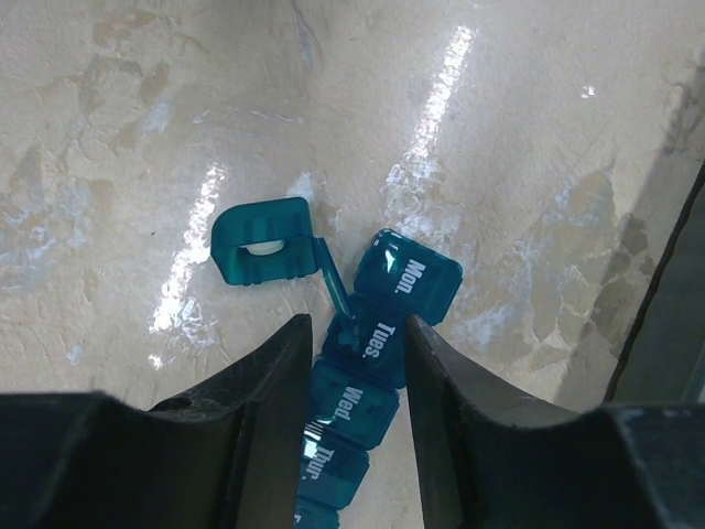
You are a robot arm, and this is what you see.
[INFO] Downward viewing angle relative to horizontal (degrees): 84
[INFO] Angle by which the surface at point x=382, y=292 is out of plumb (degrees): 90
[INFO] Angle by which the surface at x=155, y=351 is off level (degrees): 0
